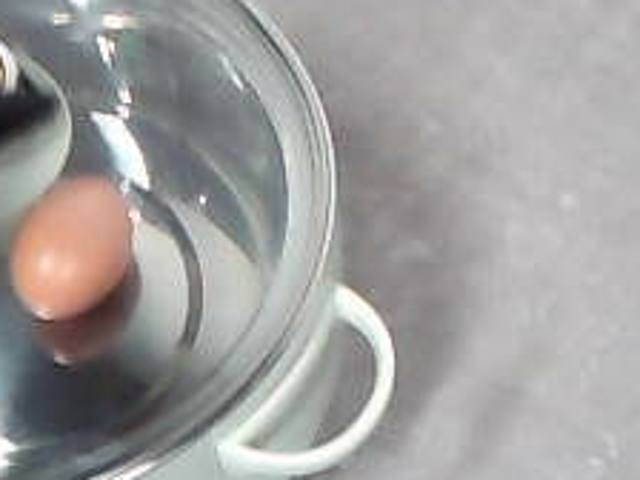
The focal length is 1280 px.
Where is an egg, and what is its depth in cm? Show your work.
Pixel: (72, 244)
Edge pixels: (71, 178), (71, 315)
Size in the image = 315 - 178 = 137 px
Actual size ≈ 5.2 cm
Distance from the camera = focal length · actual size / size in the image = 1280 · 5.2 / 137 = 48.6 cm
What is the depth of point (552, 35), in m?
0.64
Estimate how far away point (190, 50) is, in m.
0.49
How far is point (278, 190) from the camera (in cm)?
46.1
